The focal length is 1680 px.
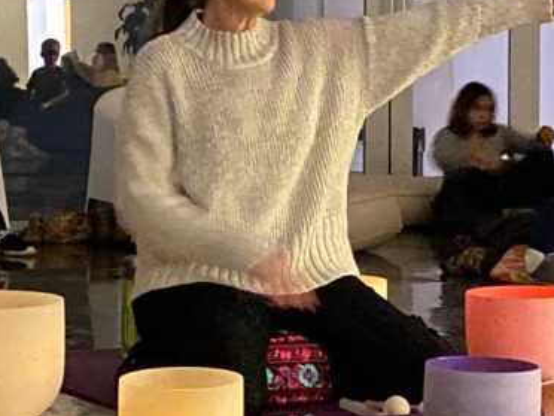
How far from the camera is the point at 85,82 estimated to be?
767 cm

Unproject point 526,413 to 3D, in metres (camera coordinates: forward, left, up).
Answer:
(2.46, -0.37, -0.30)

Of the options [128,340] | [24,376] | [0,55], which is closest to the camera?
[24,376]

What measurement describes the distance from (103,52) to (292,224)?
4.93m

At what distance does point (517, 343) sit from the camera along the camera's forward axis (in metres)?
3.09

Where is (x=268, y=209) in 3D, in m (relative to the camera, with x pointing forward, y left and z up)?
(2.86, 0.01, 0.00)

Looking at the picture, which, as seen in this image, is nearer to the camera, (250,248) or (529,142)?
(250,248)

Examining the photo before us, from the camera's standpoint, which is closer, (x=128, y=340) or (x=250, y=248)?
(x=250, y=248)

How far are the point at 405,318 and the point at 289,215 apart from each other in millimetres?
272

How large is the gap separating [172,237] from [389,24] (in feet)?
1.73

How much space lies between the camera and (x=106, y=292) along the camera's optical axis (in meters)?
4.88

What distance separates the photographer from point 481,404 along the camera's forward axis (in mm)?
2442

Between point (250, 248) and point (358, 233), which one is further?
point (358, 233)

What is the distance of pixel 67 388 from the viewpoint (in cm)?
325

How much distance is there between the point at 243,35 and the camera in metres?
2.90

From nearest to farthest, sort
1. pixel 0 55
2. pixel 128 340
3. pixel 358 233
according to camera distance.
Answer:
pixel 128 340, pixel 358 233, pixel 0 55

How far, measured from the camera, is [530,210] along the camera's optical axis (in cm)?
546

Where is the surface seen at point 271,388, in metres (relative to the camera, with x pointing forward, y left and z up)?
(2.90, 0.01, -0.31)

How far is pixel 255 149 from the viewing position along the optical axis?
2856 millimetres

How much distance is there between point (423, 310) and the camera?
4.41 metres

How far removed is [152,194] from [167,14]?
0.37 metres

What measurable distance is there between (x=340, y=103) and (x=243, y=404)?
60cm

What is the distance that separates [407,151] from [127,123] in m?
5.64
